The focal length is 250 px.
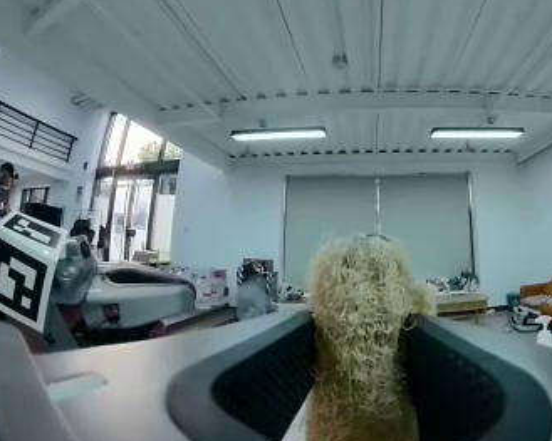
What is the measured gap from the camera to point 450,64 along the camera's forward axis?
5.173ft

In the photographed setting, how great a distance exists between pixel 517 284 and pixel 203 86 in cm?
547.0

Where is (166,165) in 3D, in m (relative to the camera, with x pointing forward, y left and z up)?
(5.974, 2.578, 1.217)

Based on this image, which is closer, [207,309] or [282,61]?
[282,61]

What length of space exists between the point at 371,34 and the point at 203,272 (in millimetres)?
4185

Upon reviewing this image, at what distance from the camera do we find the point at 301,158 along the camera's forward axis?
4595 millimetres

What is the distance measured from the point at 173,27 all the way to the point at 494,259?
17.096ft

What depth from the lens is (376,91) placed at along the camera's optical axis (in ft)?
7.379

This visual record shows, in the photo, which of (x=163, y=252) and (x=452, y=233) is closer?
(x=452, y=233)

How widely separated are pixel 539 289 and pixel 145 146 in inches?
338.23

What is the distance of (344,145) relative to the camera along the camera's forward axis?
12.645 ft

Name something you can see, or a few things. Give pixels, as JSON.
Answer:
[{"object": "scrubber", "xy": [364, 352]}]

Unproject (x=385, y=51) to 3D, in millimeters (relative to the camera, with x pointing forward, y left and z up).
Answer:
(1654, -813, 1403)

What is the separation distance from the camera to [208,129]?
12.313 ft

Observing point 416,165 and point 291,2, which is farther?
point 416,165

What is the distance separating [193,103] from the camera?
3004 millimetres

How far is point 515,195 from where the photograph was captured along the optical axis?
3028 mm

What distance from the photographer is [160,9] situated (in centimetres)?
155.1
